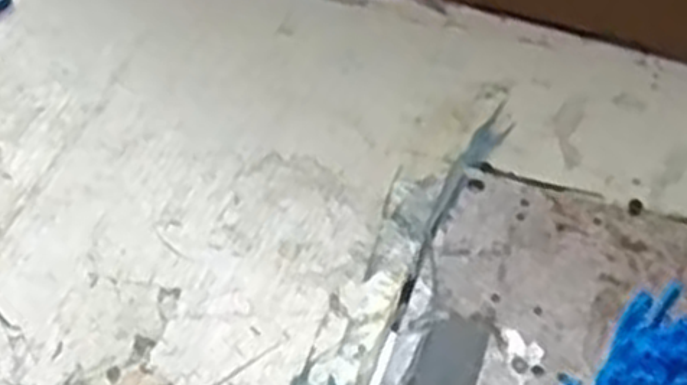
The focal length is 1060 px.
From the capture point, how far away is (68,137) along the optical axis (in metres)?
0.605

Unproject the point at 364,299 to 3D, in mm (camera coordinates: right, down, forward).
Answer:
(10, 54, 535)

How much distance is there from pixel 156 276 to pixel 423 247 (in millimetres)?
139

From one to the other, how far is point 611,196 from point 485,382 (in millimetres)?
155

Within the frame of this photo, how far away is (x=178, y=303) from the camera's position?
1.728 ft

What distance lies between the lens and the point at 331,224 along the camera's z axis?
57.0cm

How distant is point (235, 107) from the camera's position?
62.9 centimetres

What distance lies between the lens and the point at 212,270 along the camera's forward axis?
54.3 cm

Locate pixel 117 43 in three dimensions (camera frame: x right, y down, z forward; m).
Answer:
(-0.143, -0.094, 0.664)

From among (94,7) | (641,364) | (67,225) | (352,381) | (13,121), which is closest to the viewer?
(641,364)

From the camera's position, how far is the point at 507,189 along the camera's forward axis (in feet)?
1.901

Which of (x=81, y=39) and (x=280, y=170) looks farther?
(x=81, y=39)

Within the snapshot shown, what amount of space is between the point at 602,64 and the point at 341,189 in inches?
7.91

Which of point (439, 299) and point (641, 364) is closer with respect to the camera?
point (641, 364)

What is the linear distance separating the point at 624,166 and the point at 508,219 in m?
0.092

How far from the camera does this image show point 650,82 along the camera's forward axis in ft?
2.192

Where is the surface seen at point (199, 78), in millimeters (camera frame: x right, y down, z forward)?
(-87, -69, 642)

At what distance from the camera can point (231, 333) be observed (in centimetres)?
51.6

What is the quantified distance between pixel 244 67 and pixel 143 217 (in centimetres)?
13.4

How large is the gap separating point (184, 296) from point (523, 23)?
1.017ft

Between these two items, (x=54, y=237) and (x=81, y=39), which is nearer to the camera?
(x=54, y=237)

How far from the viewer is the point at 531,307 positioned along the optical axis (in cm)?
52.6

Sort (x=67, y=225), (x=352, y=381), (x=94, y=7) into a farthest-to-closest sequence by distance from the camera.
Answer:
(x=94, y=7) → (x=67, y=225) → (x=352, y=381)
